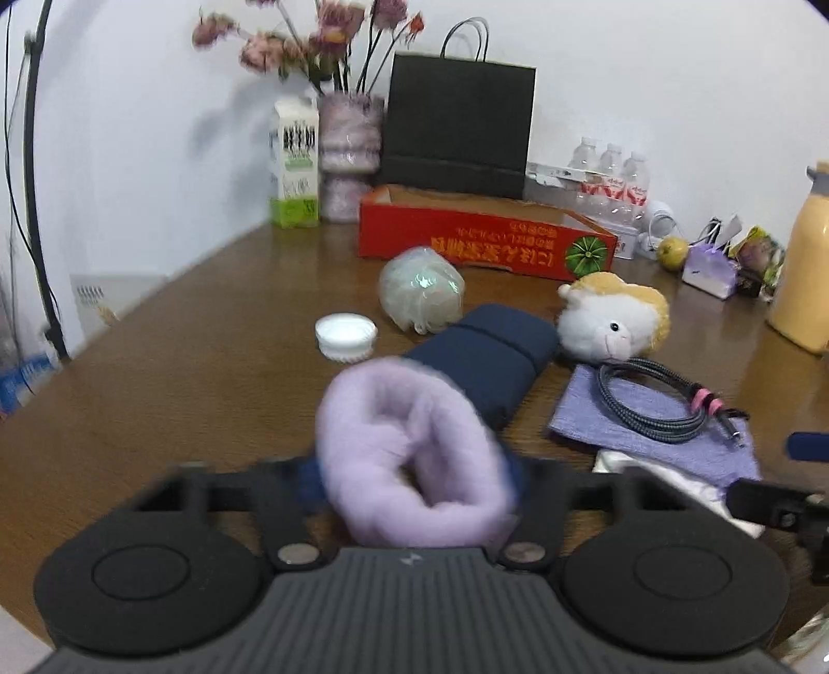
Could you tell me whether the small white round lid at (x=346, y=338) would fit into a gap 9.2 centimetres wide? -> Yes
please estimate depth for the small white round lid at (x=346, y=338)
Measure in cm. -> 25.7 centimetres
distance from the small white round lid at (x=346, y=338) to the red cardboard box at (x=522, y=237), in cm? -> 29.1 centimetres
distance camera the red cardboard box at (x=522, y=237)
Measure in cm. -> 44.9 centimetres
